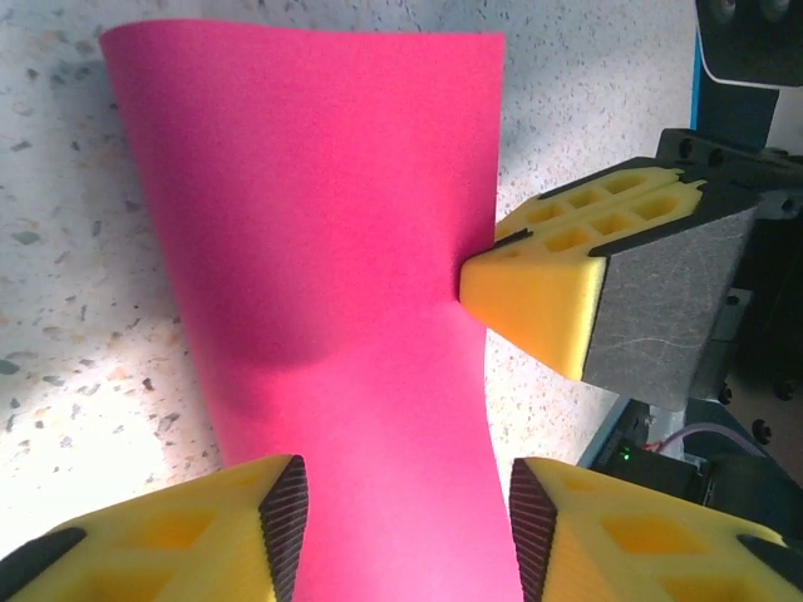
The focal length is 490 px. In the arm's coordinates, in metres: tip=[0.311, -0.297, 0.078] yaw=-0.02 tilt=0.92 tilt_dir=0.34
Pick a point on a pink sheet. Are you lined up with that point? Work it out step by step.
Pink sheet: pixel (319, 166)
Where the gripper would land if lowered vertically: (279, 421)
Error right in the picture ≈ 0.007 m
Error up in the picture ≈ 0.059 m
Picture right, in the arm's axes = (cos(yaw), sin(yaw)) = (cos(-0.02), sin(-0.02)) = (1.000, -0.020)
Picture up, in the arm's axes = (-sin(yaw), cos(yaw)) = (0.020, 1.000)
Move = error right * picture right + error up * picture up = 0.007 * (1.000, -0.020) + 0.059 * (0.020, 1.000) = (0.008, 0.059) m
Target = tip + move = (0.311, -0.297) + (0.008, 0.059) = (0.319, -0.238) m
Distance to move = sqrt(0.008^2 + 0.059^2) = 0.060 m
Lined up (within 0.02 m)? 0.060 >= 0.02, so no
